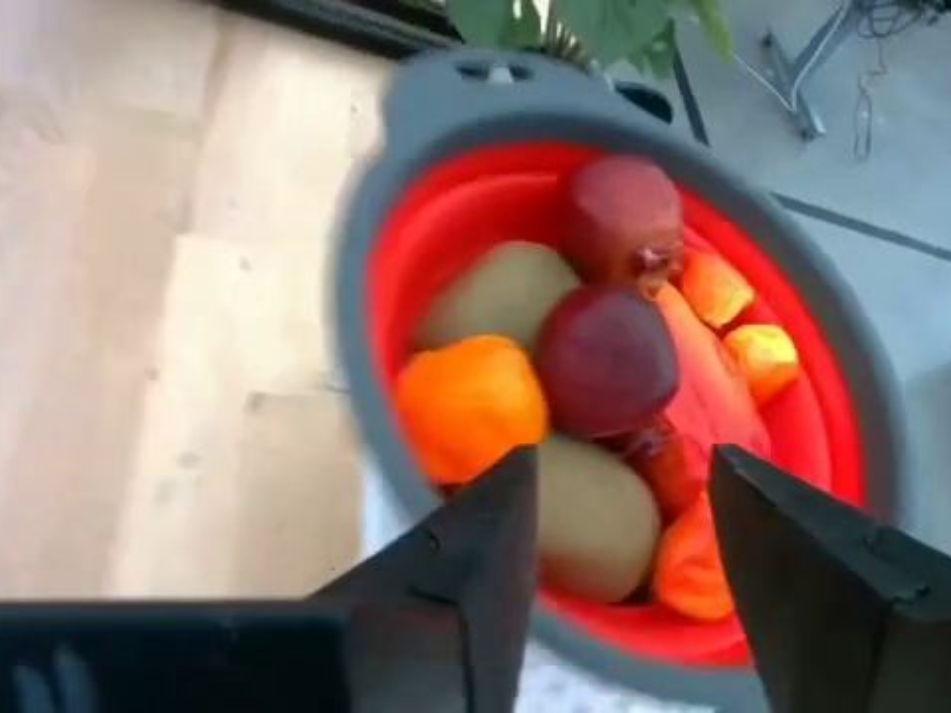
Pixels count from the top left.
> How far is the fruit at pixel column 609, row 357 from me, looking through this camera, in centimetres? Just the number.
18.2
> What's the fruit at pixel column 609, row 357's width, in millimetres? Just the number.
41
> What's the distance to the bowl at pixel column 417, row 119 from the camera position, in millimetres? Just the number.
183
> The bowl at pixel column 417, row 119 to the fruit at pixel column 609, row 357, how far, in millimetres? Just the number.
88
